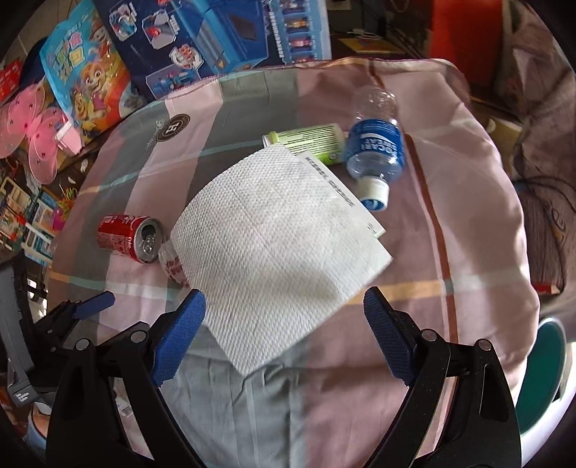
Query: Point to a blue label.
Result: 376,148
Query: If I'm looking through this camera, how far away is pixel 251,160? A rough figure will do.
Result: Pixel 251,160 appears at a camera distance of 0.17m.
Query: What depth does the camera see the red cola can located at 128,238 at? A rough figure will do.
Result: The range from the camera to the red cola can located at 128,238 is 0.20m.
